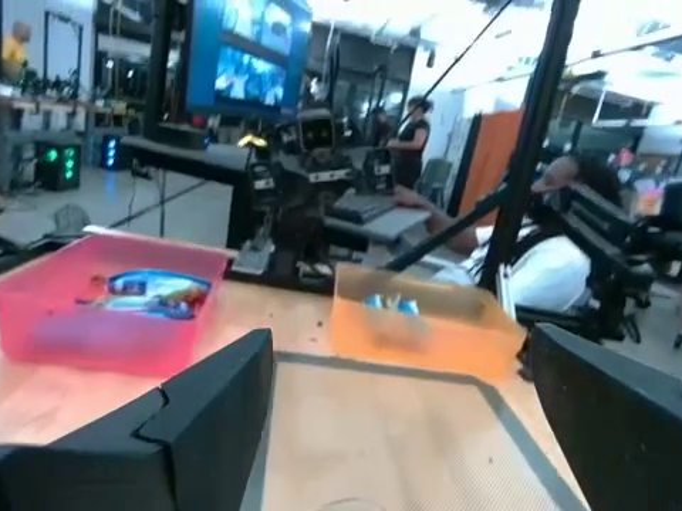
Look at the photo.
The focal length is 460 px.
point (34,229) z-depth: 3.51 m
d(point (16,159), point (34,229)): 1.35 m
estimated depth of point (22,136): 4.42 m
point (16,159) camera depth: 4.39 m
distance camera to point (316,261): 0.83 m
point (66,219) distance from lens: 2.02 m
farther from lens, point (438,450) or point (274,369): point (274,369)
